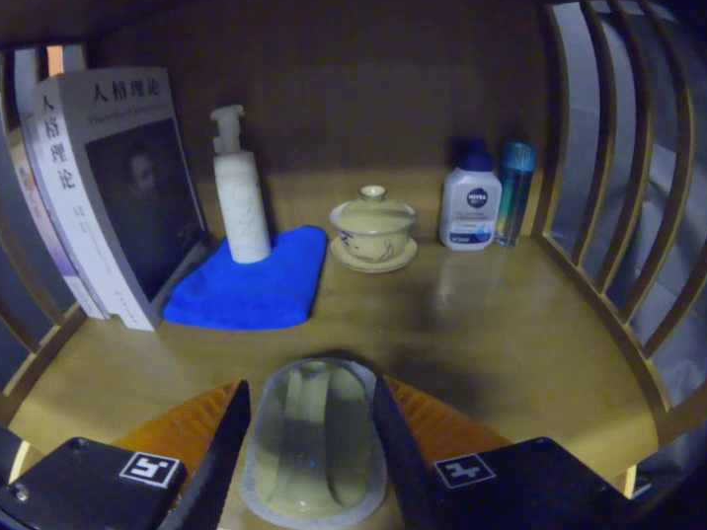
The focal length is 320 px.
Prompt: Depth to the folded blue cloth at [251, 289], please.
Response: Looks like 10.6 in.

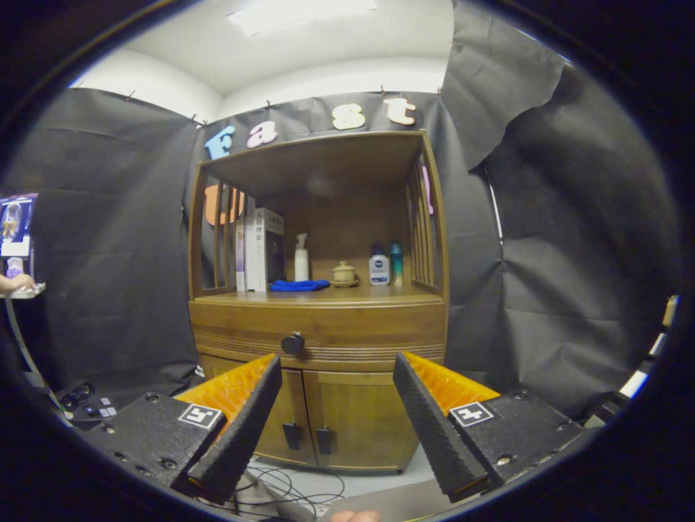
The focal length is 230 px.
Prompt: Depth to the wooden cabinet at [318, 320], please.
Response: Looks like 16.0 in.

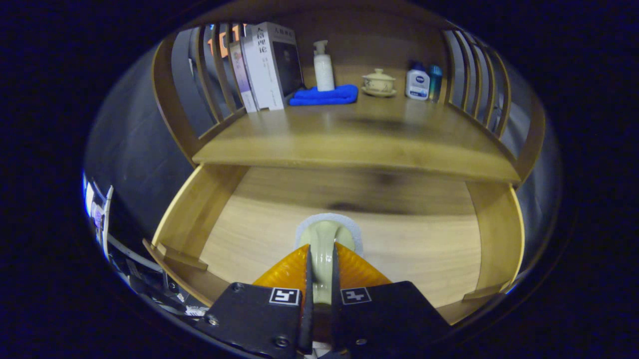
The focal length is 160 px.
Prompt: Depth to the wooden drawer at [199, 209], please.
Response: Looks like 8.8 in.

